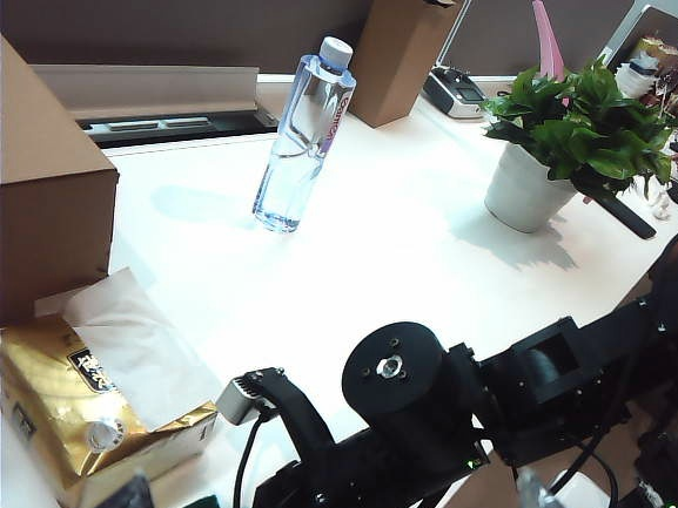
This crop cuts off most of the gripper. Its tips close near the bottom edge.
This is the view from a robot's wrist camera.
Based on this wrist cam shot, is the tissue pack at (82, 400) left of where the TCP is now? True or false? true
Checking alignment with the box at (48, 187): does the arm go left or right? With respect to the fingers, the box at (48, 187) is located on the left.
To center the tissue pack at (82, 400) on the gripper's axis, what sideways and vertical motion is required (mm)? In the tool frame, pointing the fingers straight at the tissue pack at (82, 400) calls for a shift of 192 mm left and 159 mm down.
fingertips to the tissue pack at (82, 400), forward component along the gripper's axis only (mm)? The forward distance from the fingertips along the tool axis to the tissue pack at (82, 400) is 204 mm.
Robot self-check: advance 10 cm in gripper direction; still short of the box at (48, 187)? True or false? true
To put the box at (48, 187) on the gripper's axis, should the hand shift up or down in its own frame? In gripper coordinates, the vertical direction toward the box at (48, 187) is down.
